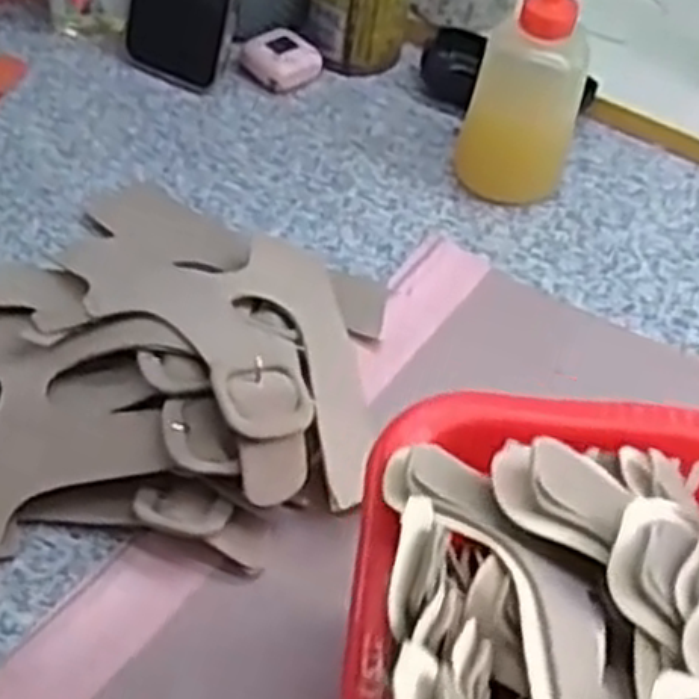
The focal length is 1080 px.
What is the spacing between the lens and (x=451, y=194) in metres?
0.669

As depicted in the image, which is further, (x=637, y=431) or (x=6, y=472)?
(x=6, y=472)

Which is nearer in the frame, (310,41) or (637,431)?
(637,431)

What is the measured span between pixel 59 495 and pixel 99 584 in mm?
44

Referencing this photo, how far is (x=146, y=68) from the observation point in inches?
28.19

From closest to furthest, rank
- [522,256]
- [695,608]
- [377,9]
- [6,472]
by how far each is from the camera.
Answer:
[695,608] < [6,472] < [522,256] < [377,9]

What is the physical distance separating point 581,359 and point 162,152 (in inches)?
11.03

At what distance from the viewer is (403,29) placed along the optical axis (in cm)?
74.3

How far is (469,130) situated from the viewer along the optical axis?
0.656 metres

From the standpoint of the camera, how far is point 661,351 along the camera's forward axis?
23.57 inches

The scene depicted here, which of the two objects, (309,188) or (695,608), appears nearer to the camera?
(695,608)

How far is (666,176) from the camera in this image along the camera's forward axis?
27.65 inches

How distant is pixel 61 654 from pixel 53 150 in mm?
333

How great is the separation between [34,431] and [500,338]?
0.254 meters

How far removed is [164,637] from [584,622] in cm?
19.4

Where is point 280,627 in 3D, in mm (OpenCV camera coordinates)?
(-30, 122, 465)

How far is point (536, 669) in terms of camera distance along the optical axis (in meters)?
0.309

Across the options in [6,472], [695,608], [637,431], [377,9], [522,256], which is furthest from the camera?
[377,9]

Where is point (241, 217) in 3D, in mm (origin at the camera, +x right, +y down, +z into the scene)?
(-63, -76, 637)

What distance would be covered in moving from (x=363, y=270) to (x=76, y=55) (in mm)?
259

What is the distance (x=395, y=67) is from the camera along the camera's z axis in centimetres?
74.6

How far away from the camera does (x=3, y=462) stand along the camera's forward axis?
0.475m

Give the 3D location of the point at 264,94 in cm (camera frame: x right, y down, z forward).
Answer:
(-5.6, -16.2, 71.2)
